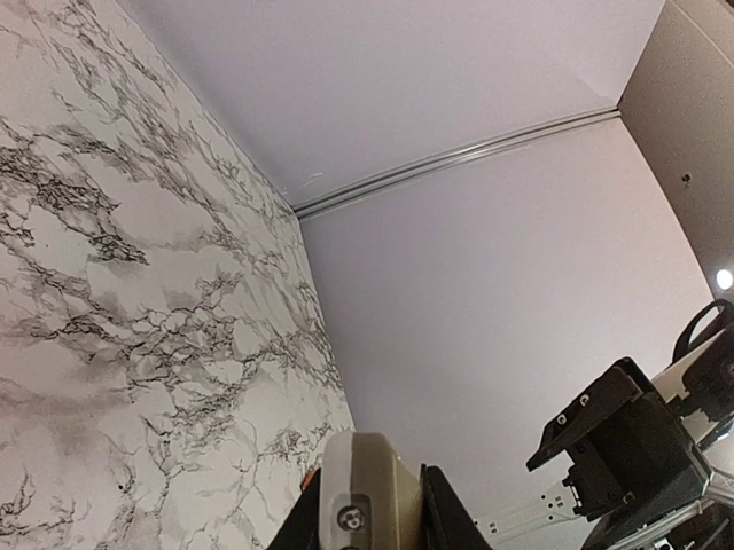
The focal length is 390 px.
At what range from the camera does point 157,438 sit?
0.758ft

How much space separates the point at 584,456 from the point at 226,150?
60.9 cm

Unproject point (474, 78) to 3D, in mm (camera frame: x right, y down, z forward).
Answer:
(203, -416, 694)

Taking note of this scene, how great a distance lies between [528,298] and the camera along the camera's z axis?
81.4 centimetres

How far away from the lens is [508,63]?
670mm

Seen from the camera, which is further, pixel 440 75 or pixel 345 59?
pixel 440 75

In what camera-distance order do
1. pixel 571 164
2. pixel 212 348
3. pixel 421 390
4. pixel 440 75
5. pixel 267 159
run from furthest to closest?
pixel 571 164, pixel 421 390, pixel 267 159, pixel 440 75, pixel 212 348

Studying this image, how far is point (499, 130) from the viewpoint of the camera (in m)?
0.893

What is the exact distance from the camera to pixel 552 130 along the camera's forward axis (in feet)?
2.981

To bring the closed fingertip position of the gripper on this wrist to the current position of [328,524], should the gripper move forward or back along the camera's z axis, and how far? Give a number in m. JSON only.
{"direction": "back", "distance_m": 0.030}

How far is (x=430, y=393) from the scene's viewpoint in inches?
31.29

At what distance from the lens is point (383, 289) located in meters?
0.877

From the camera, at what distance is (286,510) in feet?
1.184

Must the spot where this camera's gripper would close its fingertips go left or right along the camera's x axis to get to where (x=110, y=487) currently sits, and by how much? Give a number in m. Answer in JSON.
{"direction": "left", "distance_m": 0.157}

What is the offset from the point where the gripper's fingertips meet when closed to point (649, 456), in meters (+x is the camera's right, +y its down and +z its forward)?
(0.155, 0.045, 0.073)

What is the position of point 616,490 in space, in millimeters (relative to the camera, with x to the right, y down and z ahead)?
(147, 126, 180)

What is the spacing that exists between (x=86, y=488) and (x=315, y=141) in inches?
28.38

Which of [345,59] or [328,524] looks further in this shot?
[345,59]

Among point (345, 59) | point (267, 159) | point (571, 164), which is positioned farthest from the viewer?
point (571, 164)

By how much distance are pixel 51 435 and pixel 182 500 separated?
0.379 ft

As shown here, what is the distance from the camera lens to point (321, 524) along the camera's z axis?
0.065 meters

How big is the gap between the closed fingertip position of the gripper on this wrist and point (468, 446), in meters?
0.745

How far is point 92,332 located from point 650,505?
334mm

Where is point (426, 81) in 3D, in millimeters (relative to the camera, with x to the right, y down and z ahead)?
(100, -387, 673)

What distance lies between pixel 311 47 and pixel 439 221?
506 millimetres

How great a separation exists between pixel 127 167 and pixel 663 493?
45.2cm
